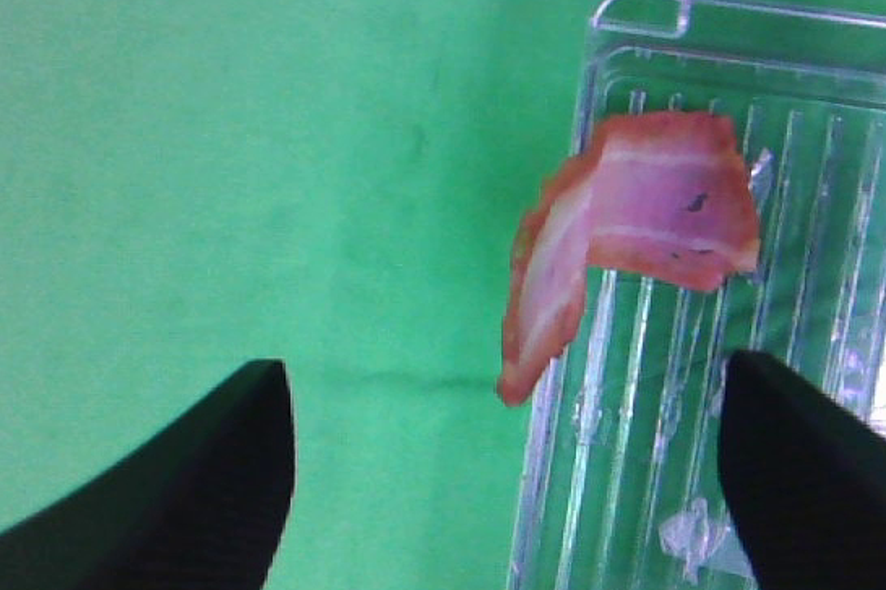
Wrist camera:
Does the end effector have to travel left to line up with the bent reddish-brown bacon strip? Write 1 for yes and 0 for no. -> 0
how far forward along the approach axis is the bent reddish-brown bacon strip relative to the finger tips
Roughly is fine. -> 11 cm.
